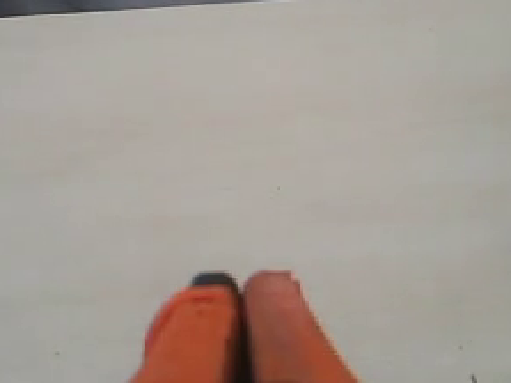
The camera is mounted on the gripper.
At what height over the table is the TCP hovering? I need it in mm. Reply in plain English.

To bring its tips level with the table, the hand must descend 189 mm.

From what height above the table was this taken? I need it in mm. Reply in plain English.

The camera is 274 mm above the table.

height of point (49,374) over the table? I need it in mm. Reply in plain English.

Relative to the table, the height of point (49,374) is 0 mm.

